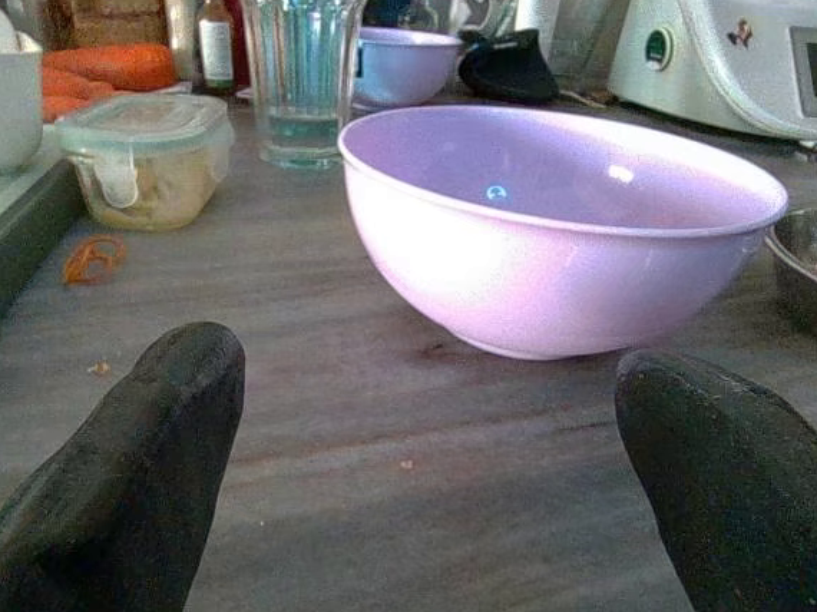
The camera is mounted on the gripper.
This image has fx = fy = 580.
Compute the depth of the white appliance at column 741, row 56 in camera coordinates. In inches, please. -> 19.1 inches, roughly.
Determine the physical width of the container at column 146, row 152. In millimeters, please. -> 68 millimeters, roughly.
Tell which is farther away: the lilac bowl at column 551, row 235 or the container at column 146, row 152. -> It would be the container.
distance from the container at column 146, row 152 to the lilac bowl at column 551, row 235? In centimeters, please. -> My estimate is 18.4 centimeters.
